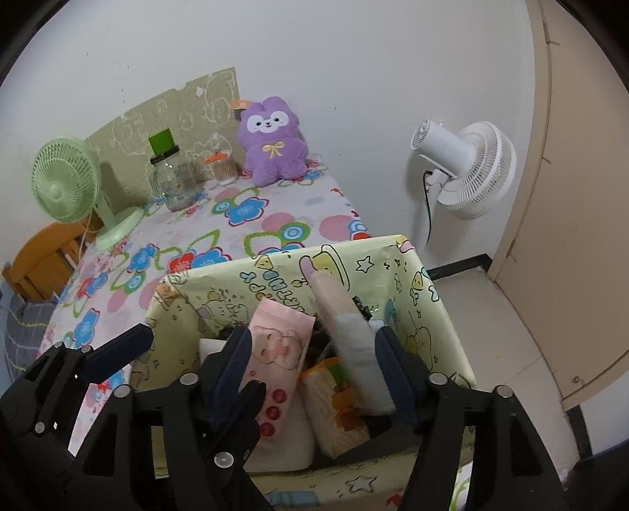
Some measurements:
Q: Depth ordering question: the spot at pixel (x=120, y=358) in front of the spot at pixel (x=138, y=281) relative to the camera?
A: yes
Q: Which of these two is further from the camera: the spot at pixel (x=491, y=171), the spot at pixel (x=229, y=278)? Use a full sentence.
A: When the spot at pixel (x=491, y=171) and the spot at pixel (x=229, y=278) are compared by camera distance, the farther is the spot at pixel (x=491, y=171).
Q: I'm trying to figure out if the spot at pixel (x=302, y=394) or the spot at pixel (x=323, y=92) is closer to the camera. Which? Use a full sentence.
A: Of the spot at pixel (x=302, y=394) and the spot at pixel (x=323, y=92), the one in front from the camera's view is the spot at pixel (x=302, y=394).
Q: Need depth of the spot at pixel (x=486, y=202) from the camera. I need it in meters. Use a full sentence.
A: The distance from the camera to the spot at pixel (x=486, y=202) comes out to 0.434 m.
